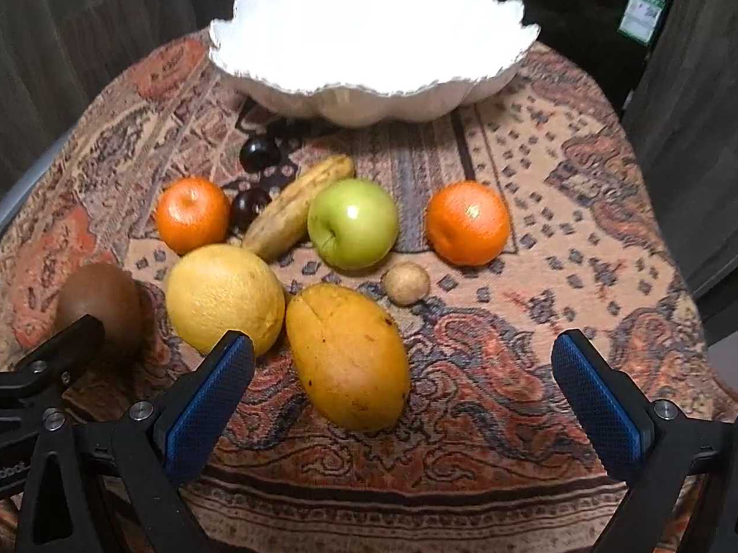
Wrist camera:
In real life, the one that is shorter in length out of the green apple and the small tan round fruit @ (405, 282) is the small tan round fruit.
Toward the mango, the green apple must move in the image in this vertical direction: down.
The position of the small tan round fruit @ (405, 282), relative to the mango @ (350, 359) in the camera's left/right, up/down and forward/back directions, is 22 mm right, 26 mm up and 41 mm forward.
